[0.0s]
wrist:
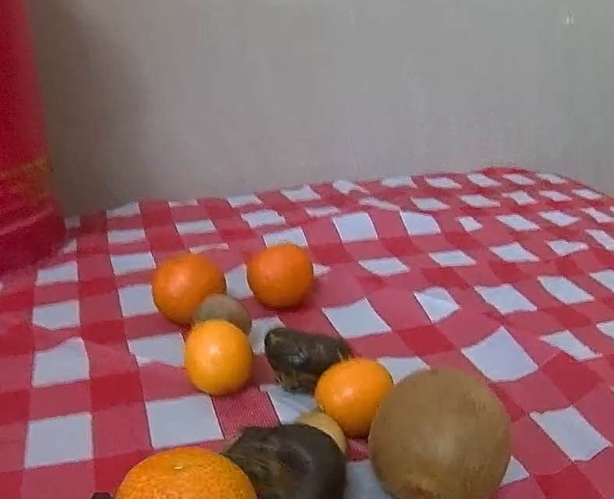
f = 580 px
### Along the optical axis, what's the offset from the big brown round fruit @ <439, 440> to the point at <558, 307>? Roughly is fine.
Close to 7 in.

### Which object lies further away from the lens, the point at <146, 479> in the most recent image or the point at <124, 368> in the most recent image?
The point at <124, 368> in the most recent image is the more distant one.

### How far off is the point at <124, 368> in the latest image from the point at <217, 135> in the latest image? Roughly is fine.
About 13 in, straight-line.

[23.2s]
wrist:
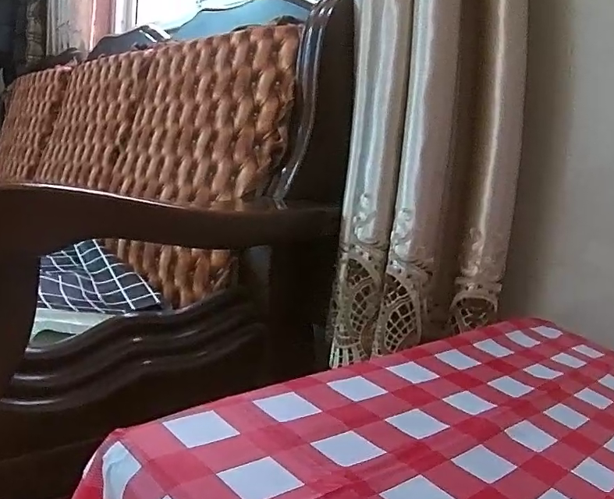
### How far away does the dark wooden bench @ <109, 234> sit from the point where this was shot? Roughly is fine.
Maybe 23 in.

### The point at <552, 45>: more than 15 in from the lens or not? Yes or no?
Yes.

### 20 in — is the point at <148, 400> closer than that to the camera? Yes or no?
No.

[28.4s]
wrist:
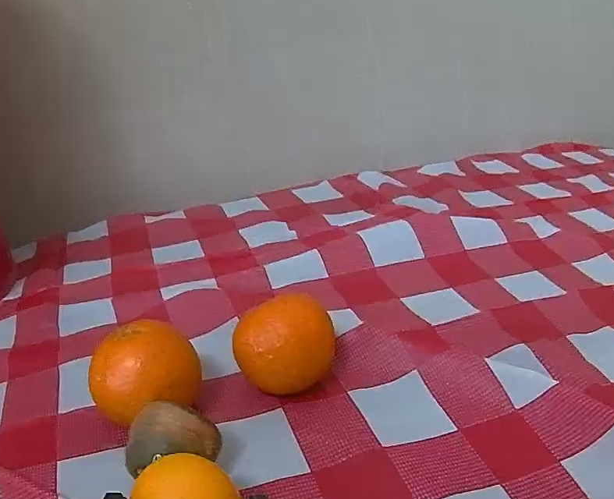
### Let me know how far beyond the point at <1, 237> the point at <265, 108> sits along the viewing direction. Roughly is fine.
The point at <265, 108> is farther by 4 in.

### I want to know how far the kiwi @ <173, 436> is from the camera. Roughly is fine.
The depth is 6 in.

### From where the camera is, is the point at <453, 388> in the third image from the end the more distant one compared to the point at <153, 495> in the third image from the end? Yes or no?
Yes.

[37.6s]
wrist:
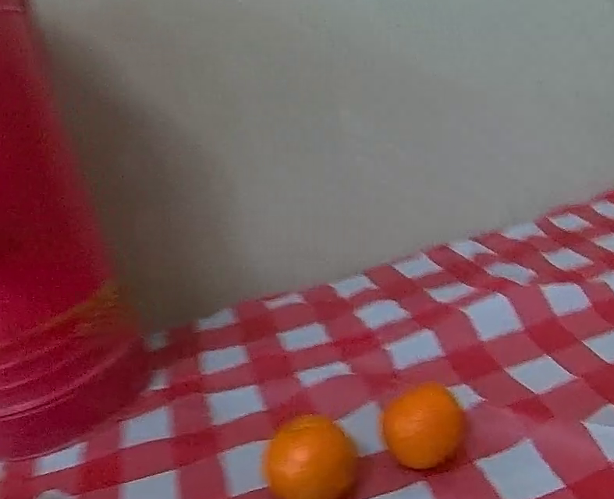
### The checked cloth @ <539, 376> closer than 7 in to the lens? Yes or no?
No.

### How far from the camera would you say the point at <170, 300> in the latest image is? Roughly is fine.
Roughly 19 in.

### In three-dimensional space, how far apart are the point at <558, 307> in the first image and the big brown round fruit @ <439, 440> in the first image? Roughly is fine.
Best guess: 8 in.

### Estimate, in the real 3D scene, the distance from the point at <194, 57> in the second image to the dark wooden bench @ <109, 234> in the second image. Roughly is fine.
They're about 22 in apart.

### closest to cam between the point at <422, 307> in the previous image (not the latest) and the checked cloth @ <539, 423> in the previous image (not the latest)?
That's the checked cloth @ <539, 423> in the previous image (not the latest).

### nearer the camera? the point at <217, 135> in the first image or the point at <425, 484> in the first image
The point at <425, 484> in the first image is closer.

